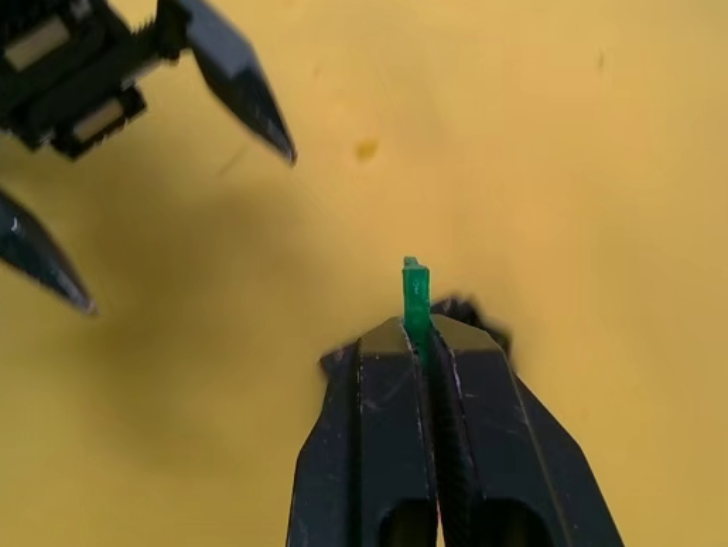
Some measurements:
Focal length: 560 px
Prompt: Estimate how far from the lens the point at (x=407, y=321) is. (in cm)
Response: Approximately 8.9 cm

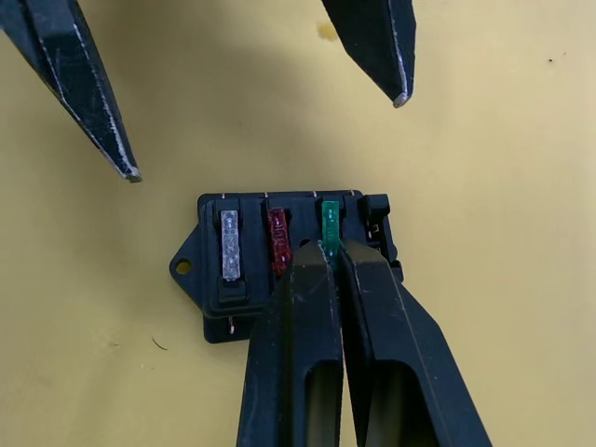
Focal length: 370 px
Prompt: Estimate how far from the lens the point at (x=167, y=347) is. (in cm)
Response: Approximately 12.0 cm

